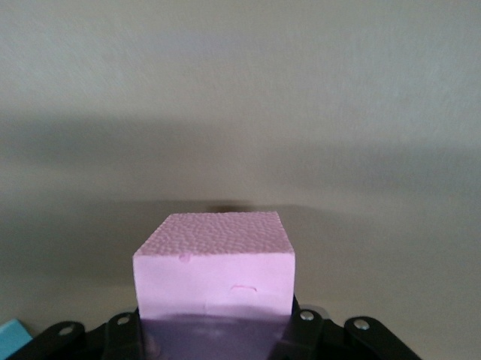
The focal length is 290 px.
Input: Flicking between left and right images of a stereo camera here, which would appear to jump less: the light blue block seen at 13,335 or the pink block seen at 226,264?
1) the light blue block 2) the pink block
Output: 1
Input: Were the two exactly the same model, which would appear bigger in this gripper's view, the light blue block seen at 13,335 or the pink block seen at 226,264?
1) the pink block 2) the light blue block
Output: 1
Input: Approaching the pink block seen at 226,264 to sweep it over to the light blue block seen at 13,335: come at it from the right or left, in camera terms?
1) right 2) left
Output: 1
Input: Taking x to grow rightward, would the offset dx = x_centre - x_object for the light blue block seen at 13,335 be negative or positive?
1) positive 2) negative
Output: 1
